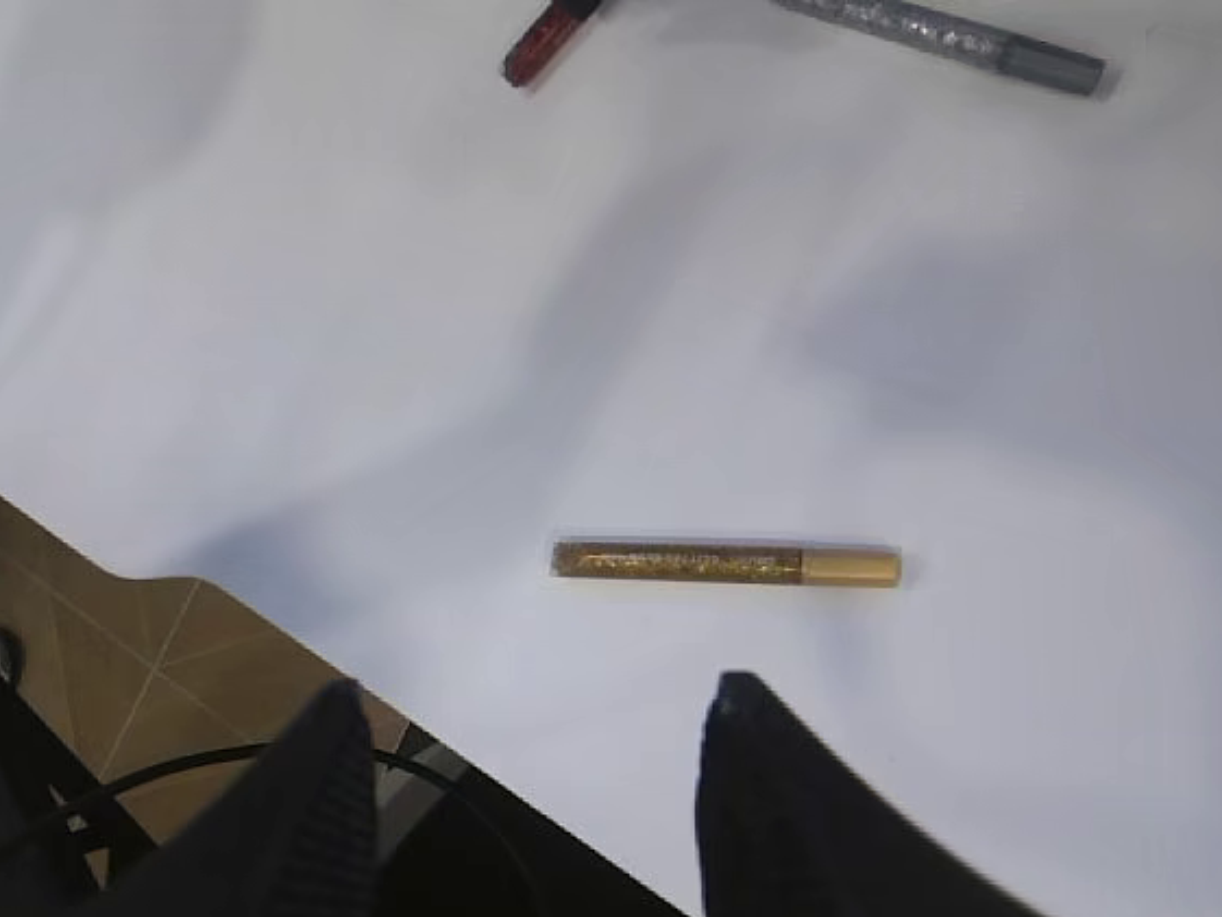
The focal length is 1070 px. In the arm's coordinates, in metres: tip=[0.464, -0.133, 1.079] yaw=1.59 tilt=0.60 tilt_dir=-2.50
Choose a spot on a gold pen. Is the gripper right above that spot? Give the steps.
Gold pen: at (726, 565)
Going straight down, the gripper lands at: (804, 586)
Gap right in the picture ≈ -0.028 m
Gap up in the picture ≈ 0.008 m
Picture right, in the arm's axes = (cos(yaw), sin(yaw)) = (cos(1.59), sin(1.59)) = (-0.019, 1.000)
Picture up, in the arm's axes = (-sin(yaw), cos(yaw)) = (-1.000, -0.019)
Move = gap right × picture right + gap up × picture up = -0.028 × (-0.019, 1.000) + 0.008 × (-1.000, -0.019) = (-0.007, -0.028) m
Target = tip + move = (0.464, -0.133) + (-0.007, -0.028) = (0.457, -0.161) m
Distance to move = √((-0.007)² + (-0.028)²) = 0.029 m
Lined up (within 0.02 m)? 0.029 ≥ 0.02, so no
